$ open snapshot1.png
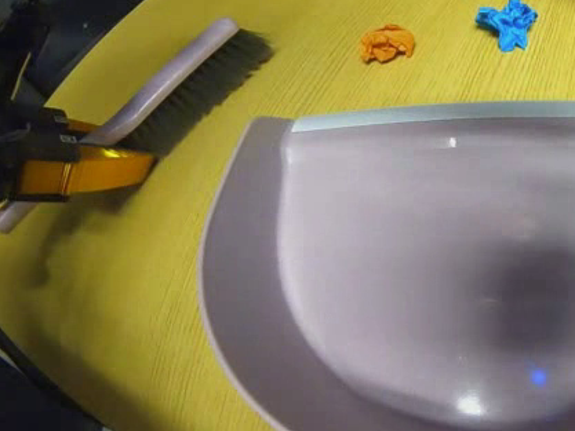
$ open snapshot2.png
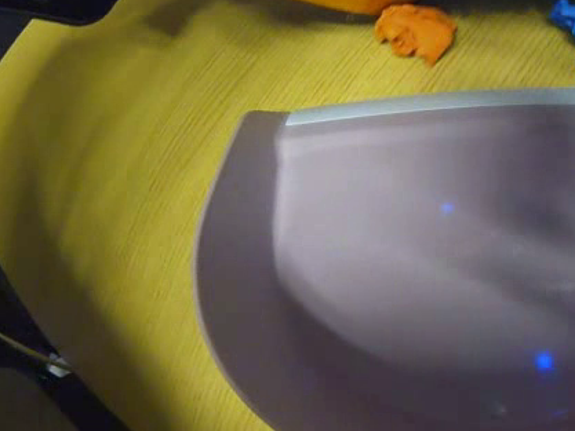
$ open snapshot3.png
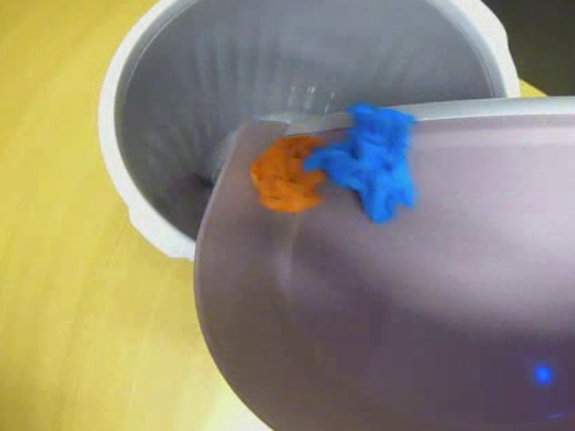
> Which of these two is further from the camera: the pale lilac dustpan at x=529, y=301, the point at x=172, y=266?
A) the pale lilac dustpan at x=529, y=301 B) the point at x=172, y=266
B
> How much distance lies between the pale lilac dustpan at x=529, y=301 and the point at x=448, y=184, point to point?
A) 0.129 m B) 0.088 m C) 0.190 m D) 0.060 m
D
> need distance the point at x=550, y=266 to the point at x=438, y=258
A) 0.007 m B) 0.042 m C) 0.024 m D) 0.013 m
B
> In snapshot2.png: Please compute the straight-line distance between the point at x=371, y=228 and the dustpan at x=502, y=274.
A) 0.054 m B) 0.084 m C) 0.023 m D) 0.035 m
A
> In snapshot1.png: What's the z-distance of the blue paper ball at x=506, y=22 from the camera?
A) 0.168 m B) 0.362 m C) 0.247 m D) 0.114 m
C
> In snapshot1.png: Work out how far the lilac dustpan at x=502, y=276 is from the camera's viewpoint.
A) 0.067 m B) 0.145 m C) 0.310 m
B
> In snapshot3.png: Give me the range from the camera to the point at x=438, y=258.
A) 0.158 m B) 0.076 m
A
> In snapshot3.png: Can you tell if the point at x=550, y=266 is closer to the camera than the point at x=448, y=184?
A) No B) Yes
B
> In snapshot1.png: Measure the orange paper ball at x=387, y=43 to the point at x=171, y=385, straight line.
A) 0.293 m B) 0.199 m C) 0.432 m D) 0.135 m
A
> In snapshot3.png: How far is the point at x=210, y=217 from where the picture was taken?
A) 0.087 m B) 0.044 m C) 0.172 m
C
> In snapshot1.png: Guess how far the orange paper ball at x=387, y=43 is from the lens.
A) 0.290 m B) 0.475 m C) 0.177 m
A
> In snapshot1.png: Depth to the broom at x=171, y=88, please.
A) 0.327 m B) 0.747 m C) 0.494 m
A
